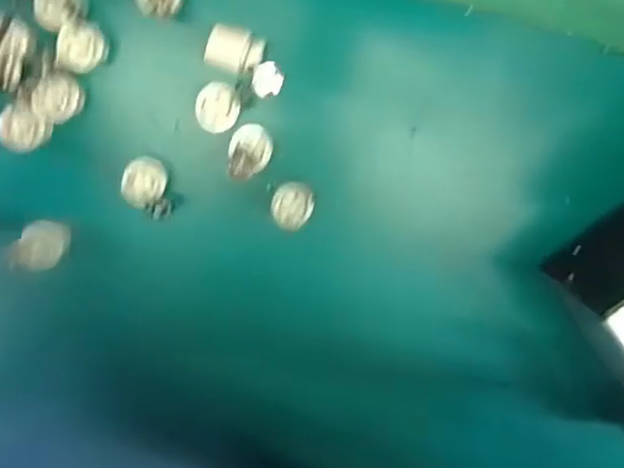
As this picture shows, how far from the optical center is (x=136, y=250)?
41.6 cm

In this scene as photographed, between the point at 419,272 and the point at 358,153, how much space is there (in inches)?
3.76

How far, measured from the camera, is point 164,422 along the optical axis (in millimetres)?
423

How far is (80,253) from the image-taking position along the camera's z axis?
39.6cm

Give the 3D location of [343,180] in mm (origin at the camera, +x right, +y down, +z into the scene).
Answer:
(23, -40, 459)

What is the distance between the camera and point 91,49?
0.309 metres

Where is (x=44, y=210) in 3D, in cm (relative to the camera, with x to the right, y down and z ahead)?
(-15.6, -1.5, 37.6)

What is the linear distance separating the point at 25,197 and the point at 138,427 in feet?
0.520

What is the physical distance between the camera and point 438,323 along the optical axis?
454 mm

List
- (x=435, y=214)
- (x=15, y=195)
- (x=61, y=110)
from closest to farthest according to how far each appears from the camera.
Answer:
(x=61, y=110)
(x=15, y=195)
(x=435, y=214)

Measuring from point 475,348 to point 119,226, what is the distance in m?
0.251

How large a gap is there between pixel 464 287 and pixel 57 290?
0.870ft

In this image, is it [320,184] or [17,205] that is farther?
[320,184]

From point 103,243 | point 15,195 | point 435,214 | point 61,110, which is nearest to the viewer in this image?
point 61,110

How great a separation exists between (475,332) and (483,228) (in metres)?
0.071

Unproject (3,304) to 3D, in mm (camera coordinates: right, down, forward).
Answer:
(-171, 38, 364)

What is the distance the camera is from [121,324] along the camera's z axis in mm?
412

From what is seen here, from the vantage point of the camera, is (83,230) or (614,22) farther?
(83,230)

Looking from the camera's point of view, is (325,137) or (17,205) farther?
(325,137)

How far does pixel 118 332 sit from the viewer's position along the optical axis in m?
0.411

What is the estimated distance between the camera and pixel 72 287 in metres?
0.393

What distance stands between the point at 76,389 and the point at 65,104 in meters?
0.175

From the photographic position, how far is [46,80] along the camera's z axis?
30.8 cm
